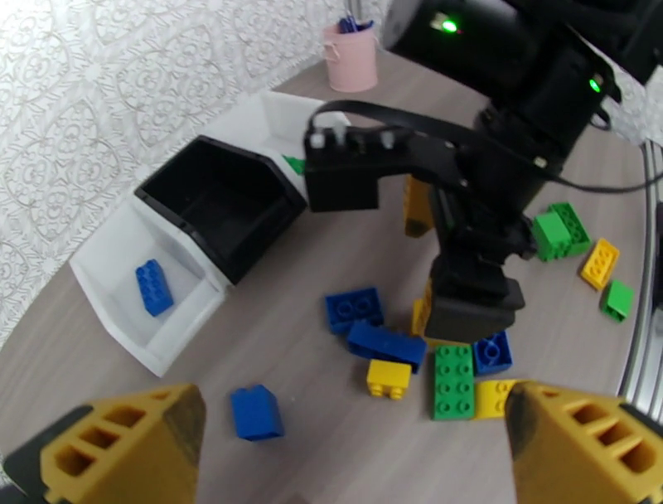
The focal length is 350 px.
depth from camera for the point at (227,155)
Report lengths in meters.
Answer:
0.39 meters
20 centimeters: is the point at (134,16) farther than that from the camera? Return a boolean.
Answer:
True
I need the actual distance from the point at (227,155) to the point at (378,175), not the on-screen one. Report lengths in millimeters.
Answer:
273 millimeters
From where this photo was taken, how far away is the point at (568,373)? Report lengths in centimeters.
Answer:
25 centimeters
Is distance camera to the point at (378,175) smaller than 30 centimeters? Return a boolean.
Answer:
True
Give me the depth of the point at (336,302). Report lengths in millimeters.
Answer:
317 millimeters
